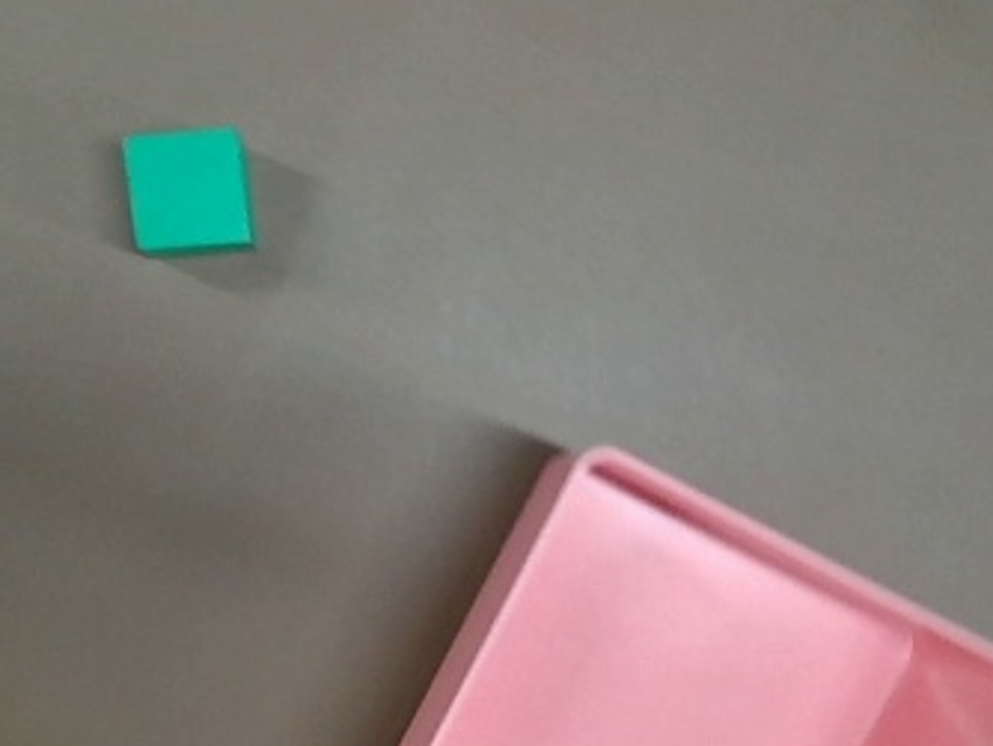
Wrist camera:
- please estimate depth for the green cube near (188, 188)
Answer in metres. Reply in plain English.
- The green cube near (188, 188) appears at a camera distance of 0.494 metres.
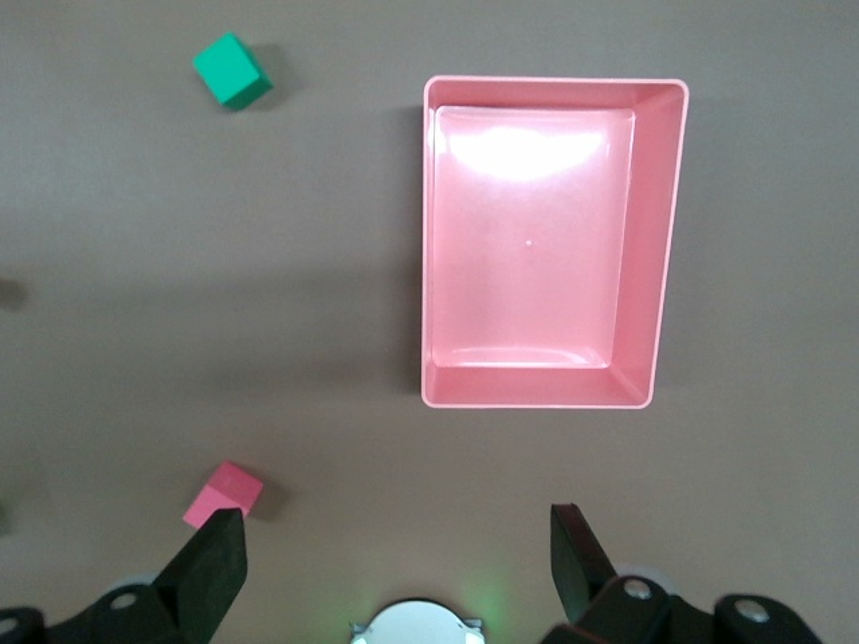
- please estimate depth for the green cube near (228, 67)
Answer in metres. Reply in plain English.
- The green cube near (228, 67) appears at a camera distance of 0.507 metres.
